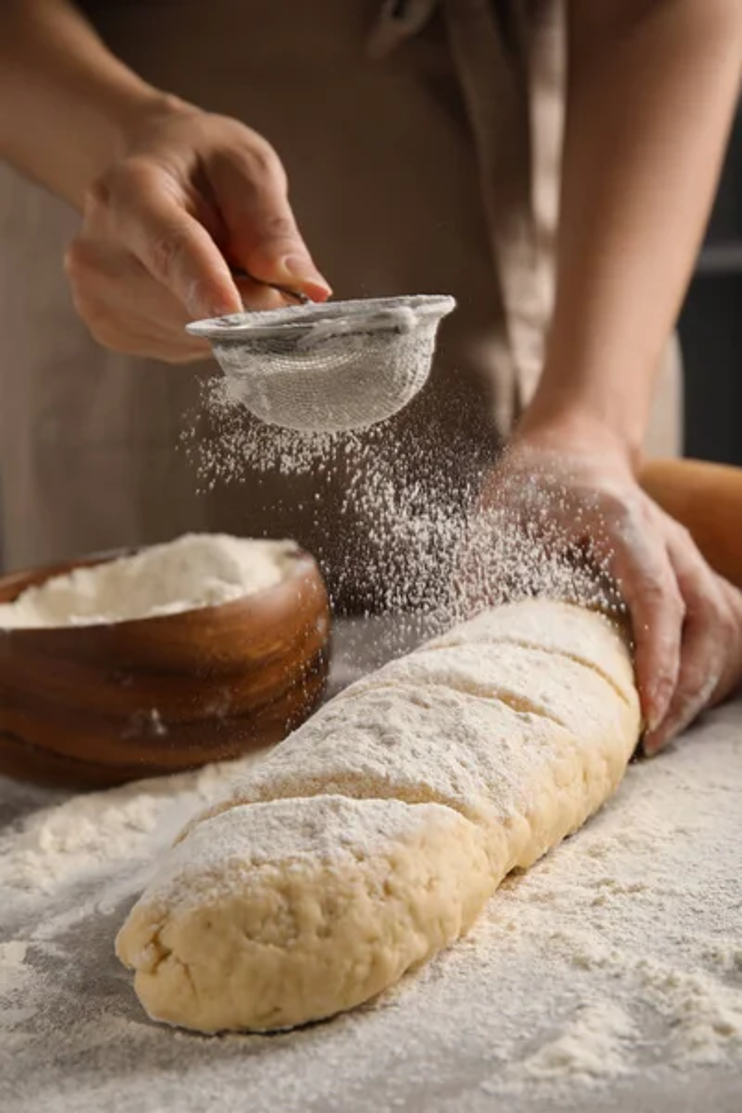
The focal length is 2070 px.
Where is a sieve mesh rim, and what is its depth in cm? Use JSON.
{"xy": [321, 314], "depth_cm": 63.3}
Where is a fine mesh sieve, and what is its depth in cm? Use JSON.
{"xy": [327, 358], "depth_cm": 62.9}
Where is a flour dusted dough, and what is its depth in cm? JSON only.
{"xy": [384, 820], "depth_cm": 59.9}
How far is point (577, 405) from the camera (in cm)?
84.6
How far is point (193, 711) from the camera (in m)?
0.728
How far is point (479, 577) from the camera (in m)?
0.761
